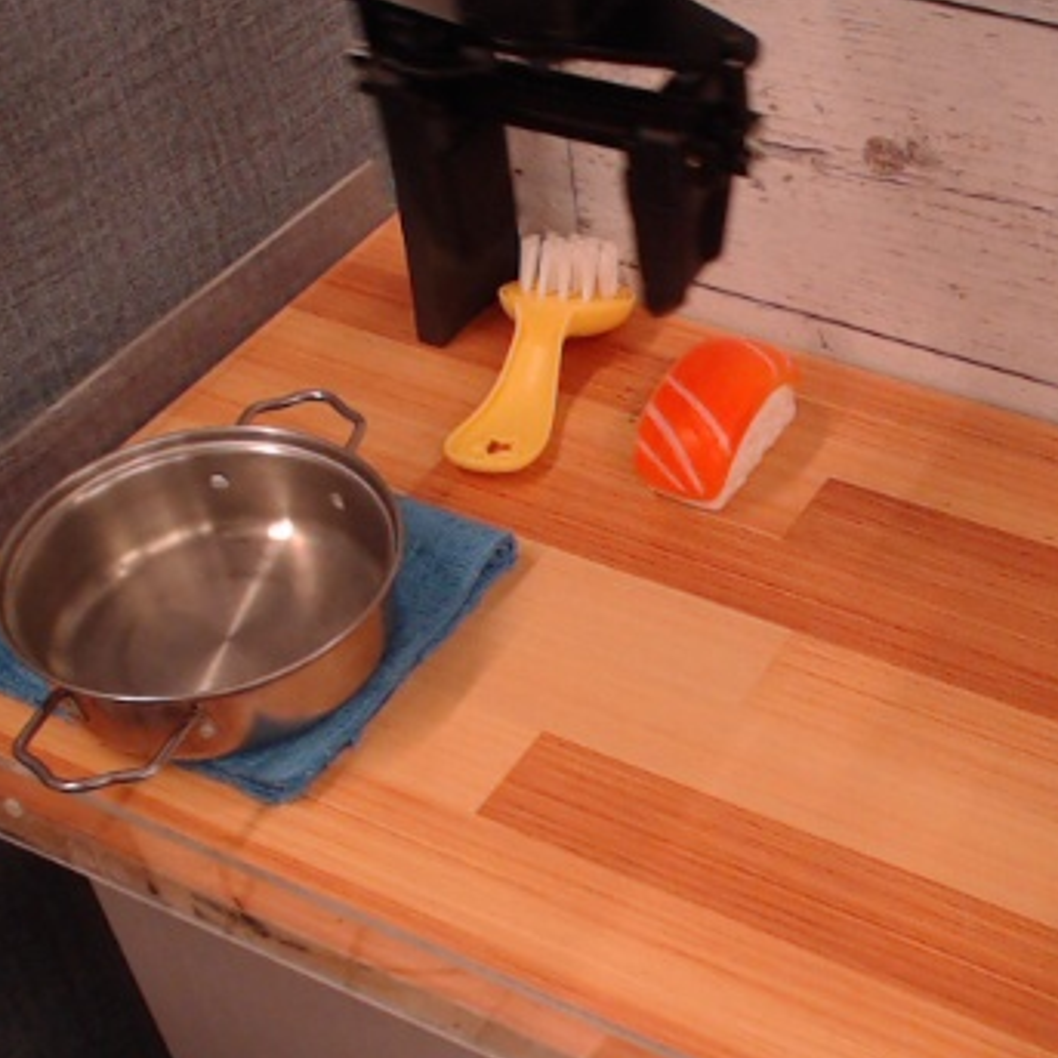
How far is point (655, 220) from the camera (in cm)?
41.8
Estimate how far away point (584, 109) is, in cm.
41.6
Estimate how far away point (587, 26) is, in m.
0.400
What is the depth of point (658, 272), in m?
0.432
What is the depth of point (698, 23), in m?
0.401
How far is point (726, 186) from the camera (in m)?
0.434
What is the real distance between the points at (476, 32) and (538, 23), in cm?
1.7
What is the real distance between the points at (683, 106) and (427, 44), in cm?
6.8
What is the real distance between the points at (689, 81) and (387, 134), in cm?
7.7
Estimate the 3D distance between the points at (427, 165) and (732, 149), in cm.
7.8
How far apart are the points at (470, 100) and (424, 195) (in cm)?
2.8
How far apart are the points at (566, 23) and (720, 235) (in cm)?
6.9
